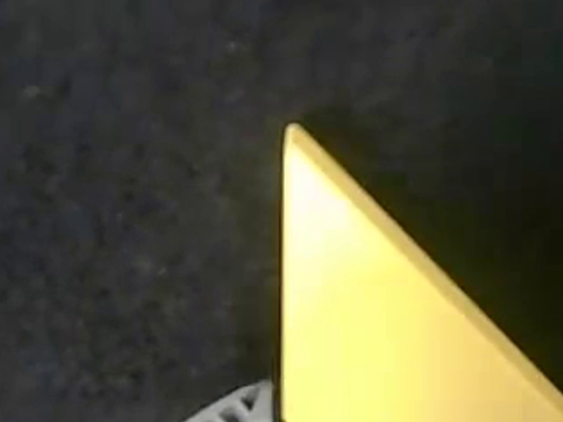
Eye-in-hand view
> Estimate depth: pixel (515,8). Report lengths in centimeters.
8.9 centimeters
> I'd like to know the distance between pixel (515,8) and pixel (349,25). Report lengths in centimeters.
1.8 centimeters
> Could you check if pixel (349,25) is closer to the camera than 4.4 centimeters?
no
